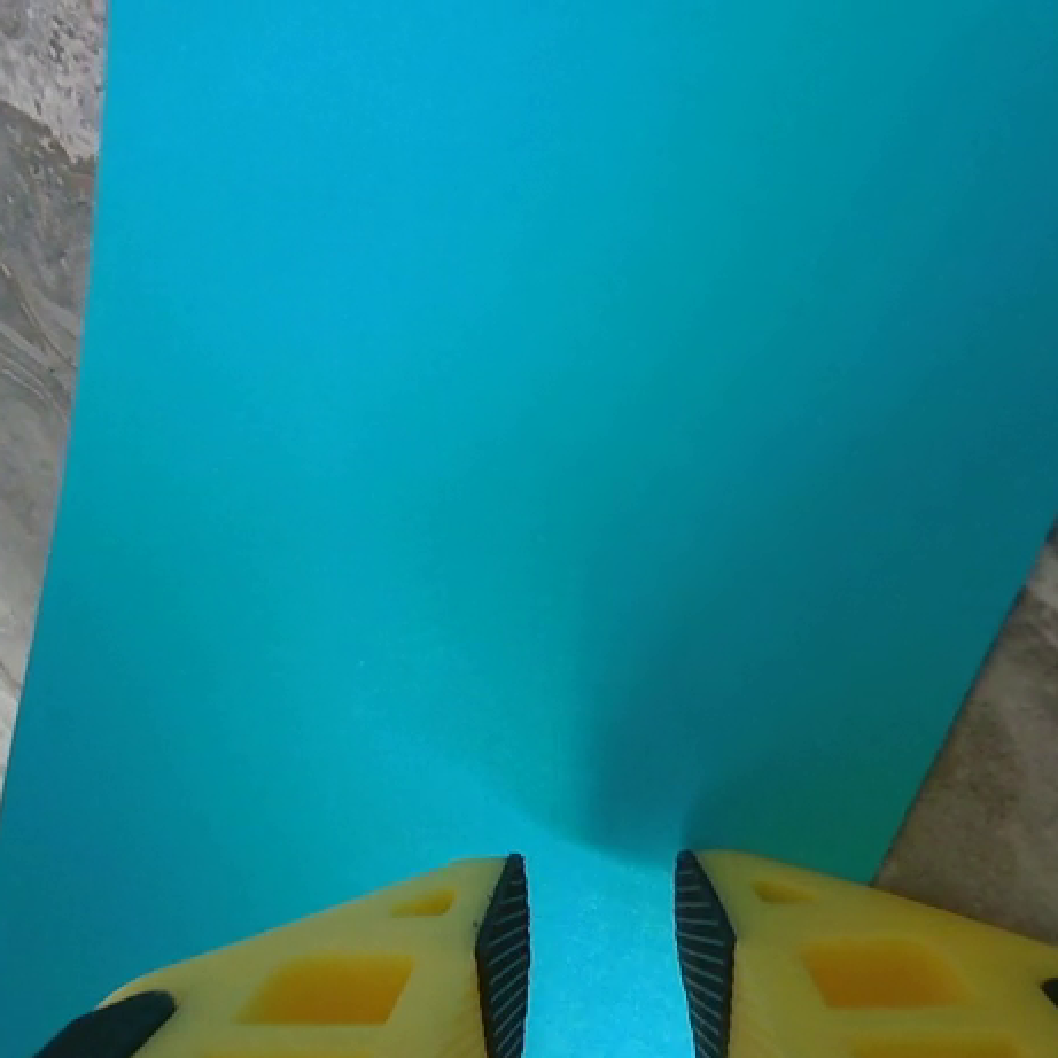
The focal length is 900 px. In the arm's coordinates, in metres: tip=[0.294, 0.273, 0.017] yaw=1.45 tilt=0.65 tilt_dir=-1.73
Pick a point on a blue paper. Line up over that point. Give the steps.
Blue paper: at (597, 391)
Going straight down, the gripper lands at: (633, 865)
Gap right in the picture ≈ -0.003 m
Gap up in the picture ≈ 0.052 m
Picture right, in the arm's axes = (cos(yaw), sin(yaw)) = (cos(1.45), sin(1.45)) = (0.121, 0.993)
Picture up, in the arm's axes = (-sin(yaw), cos(yaw)) = (-0.993, 0.121)
Move = gap right · picture right + gap up · picture up = -0.003 · (0.121, 0.993) + 0.052 · (-0.993, 0.121) = (-0.052, 0.003) m
Goal = tip + move = (0.294, 0.273) + (-0.052, 0.003) = (0.242, 0.276) m
Length of the move = √((-0.052)² + 0.003²) = 0.052 m
Already lined up (within 0.02 m)? 0.052 ≥ 0.02, so no
